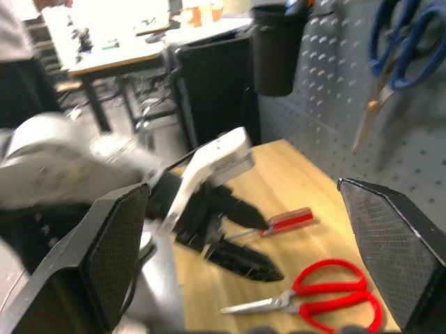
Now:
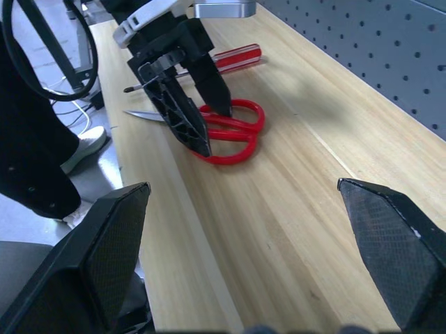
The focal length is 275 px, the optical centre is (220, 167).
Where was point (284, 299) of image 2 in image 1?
out of view
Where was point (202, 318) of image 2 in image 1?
out of view
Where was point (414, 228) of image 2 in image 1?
on the gripper
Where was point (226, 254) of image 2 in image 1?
out of view
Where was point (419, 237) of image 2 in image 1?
on the gripper
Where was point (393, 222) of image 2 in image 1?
on the gripper
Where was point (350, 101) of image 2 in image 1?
hidden
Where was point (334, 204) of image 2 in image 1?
out of view
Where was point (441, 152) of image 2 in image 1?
out of view
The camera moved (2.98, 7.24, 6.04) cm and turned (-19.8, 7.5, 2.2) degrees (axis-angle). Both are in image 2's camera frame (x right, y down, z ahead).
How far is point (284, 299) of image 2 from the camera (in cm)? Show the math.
Match in image 1: out of view, so can't triangulate
Depth ≈ 18.7 cm
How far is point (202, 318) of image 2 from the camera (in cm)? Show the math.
Match in image 1: out of view, so can't triangulate
Depth ≈ 18.3 cm
